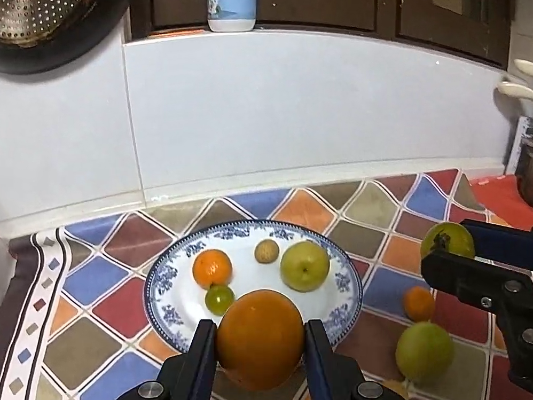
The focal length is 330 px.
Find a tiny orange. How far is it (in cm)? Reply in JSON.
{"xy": [211, 269], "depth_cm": 31.4}
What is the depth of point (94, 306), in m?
0.31
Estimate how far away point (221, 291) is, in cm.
29.8
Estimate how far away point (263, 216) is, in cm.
42.6
